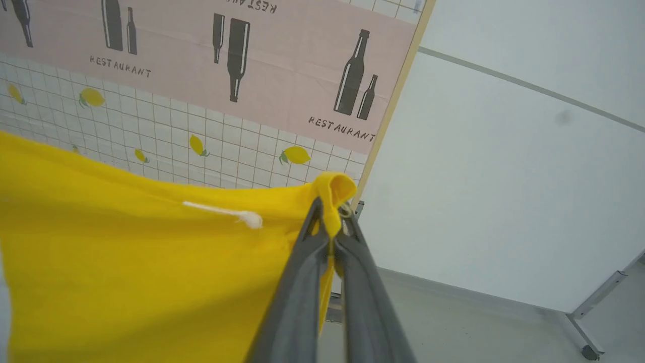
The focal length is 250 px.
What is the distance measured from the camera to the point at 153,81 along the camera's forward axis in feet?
2.017

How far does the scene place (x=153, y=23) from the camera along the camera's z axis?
55.4 centimetres

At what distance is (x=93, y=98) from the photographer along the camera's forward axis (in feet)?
2.135

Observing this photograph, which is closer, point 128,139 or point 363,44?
point 363,44

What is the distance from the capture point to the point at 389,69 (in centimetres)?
55.4

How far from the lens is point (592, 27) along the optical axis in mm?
597

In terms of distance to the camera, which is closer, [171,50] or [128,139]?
[171,50]

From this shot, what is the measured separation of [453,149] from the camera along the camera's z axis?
0.788 metres

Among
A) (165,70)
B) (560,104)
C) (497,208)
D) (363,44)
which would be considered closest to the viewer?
(363,44)

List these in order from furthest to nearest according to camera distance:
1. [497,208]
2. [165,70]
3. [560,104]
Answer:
[497,208]
[560,104]
[165,70]

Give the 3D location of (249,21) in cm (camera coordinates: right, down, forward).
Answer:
(-16.3, -34.9, 53.7)

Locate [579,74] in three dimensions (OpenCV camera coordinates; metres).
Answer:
(0.696, -0.293, 0.651)

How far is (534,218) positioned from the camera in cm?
87.2

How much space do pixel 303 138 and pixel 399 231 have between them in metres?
0.552

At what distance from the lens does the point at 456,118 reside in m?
0.744

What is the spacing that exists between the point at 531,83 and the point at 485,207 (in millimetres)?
414

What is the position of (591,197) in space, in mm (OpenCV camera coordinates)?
(905, 55, 813)

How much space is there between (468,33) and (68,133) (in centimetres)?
116.8

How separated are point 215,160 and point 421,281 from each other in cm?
94.9

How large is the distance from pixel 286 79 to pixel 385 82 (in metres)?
0.230

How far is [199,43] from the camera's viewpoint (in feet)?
1.856

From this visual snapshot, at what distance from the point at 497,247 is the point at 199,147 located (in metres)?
1.098

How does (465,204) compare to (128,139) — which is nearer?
(128,139)
